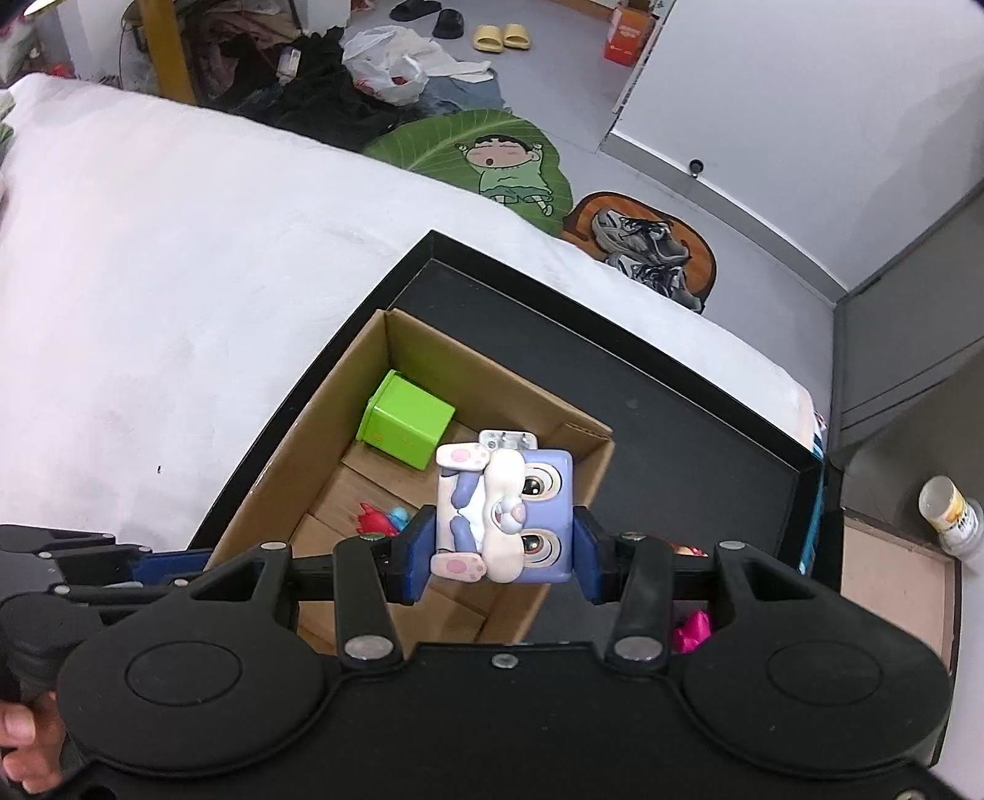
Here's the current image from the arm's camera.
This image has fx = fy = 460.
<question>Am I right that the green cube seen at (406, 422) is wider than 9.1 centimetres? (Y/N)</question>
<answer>N</answer>
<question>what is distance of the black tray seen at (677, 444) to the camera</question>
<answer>About 36.6 centimetres</answer>
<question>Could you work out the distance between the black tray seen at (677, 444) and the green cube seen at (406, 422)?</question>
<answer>About 22.5 centimetres</answer>
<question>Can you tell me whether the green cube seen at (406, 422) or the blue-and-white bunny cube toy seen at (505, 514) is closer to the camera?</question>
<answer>The blue-and-white bunny cube toy</answer>
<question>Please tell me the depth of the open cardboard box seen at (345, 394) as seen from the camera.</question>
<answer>About 25.9 centimetres</answer>
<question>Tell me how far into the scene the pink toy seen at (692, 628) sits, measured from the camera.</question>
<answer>About 28.8 centimetres</answer>
